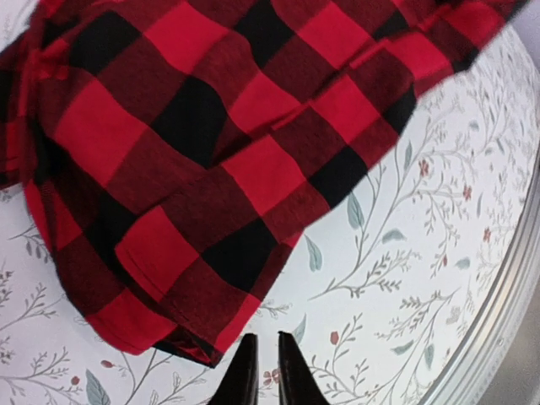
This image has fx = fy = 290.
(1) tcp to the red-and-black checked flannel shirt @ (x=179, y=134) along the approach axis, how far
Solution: about 8.1 centimetres
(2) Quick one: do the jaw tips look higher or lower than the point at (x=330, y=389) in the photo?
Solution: higher
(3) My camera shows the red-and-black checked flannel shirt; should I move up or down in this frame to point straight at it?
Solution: up
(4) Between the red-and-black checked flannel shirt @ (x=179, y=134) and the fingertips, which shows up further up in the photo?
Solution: the red-and-black checked flannel shirt @ (x=179, y=134)
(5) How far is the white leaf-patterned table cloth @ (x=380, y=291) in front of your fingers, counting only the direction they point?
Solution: about 9.5 centimetres
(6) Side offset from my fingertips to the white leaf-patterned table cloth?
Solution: 8.9 centimetres to the right
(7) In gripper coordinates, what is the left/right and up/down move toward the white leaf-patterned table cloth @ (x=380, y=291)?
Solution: 8.9 centimetres to the right, 6.9 centimetres down
